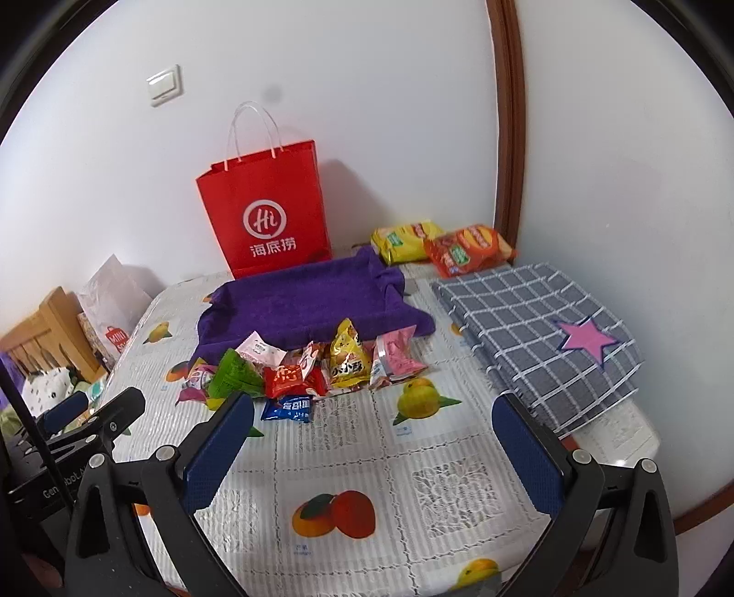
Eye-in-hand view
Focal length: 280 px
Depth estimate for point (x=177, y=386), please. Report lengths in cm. Somewhere near 36.7 centimetres.
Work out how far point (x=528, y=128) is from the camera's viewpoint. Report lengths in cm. Point (x=528, y=128) sits about 49.7 centimetres away.
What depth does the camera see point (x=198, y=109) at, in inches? 16.0 inches, roughly.
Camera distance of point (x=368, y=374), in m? Depth: 0.355 metres.
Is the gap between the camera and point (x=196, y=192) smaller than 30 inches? Yes.
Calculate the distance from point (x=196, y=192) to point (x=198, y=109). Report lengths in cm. Roughly 20.5 centimetres in a straight line.
